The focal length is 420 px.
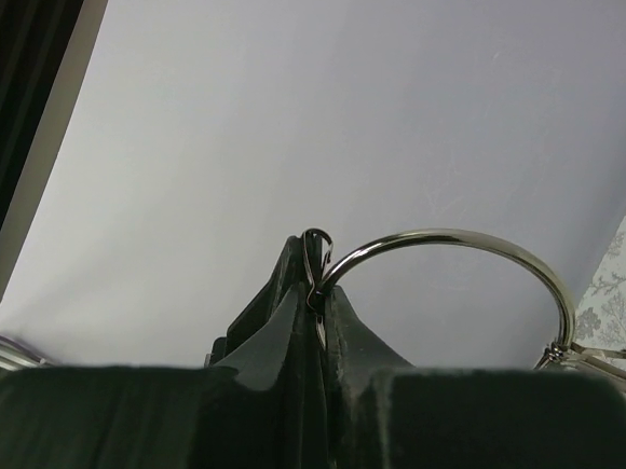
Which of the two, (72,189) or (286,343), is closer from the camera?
(286,343)

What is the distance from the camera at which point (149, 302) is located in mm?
762

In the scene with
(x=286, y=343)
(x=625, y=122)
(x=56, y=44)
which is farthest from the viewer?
(x=56, y=44)

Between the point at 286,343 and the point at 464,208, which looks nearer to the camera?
the point at 286,343

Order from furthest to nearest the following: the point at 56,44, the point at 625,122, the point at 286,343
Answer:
the point at 56,44 → the point at 625,122 → the point at 286,343

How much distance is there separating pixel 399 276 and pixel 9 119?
5.362 feet

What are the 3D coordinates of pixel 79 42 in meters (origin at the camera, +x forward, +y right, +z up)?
(1.644, -0.902, 0.742)

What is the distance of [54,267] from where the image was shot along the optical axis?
2.509 ft

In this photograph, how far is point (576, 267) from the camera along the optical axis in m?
0.707

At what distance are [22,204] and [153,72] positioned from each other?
1354 mm

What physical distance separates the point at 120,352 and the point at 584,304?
79.7 centimetres

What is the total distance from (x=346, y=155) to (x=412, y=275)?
0.238 m

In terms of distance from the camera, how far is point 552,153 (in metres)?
0.709

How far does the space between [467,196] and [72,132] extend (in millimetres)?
695

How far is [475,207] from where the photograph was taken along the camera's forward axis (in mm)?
724

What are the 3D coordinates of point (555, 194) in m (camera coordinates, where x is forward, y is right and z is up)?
(0.714, 0.416, 0.068)

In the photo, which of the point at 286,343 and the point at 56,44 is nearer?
the point at 286,343

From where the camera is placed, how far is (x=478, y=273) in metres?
0.732

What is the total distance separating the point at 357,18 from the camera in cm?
70.7

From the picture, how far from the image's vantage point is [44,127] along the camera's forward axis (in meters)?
1.685

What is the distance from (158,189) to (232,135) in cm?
16.1

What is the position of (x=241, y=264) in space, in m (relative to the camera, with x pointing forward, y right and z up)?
(0.749, -0.126, -0.054)

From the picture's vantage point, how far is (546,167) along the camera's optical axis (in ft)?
2.335
